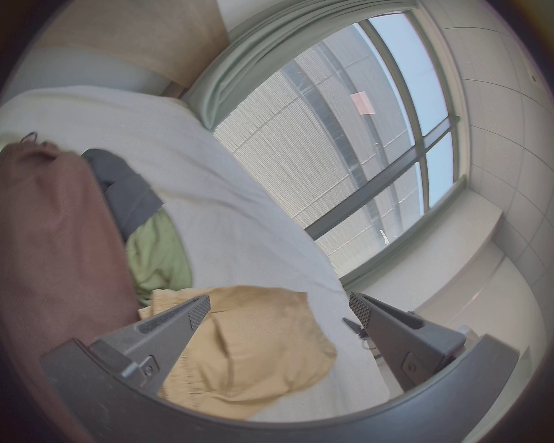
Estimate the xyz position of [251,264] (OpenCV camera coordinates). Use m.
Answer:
(-0.067, 0.111, 0.379)

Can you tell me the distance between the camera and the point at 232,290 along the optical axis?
215 millimetres

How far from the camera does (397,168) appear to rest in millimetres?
1168

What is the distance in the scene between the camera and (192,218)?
29.3 cm

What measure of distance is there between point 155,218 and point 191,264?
0.318ft

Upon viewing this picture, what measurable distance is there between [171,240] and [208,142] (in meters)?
0.664

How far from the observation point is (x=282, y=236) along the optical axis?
0.737m

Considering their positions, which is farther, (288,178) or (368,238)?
(368,238)

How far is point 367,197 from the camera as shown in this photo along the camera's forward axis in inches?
50.30

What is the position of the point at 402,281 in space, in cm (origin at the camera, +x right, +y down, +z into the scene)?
(157.0, 74.2, 143.3)

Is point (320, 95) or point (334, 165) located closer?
point (320, 95)

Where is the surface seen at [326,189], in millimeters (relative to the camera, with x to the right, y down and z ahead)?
(464, -303, 1334)

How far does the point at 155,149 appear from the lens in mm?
285

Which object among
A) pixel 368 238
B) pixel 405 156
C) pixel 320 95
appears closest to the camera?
pixel 320 95

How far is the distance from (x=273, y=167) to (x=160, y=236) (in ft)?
3.560

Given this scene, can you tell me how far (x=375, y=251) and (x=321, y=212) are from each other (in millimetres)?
1043

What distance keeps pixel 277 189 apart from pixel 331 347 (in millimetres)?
1141

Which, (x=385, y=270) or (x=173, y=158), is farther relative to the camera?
(x=385, y=270)

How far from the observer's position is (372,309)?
6.5 cm

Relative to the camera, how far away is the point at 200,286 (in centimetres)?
21.8

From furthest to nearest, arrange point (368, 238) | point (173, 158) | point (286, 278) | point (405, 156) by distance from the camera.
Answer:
1. point (368, 238)
2. point (405, 156)
3. point (286, 278)
4. point (173, 158)

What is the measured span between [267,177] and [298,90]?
0.715 metres

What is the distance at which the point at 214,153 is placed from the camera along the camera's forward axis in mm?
630
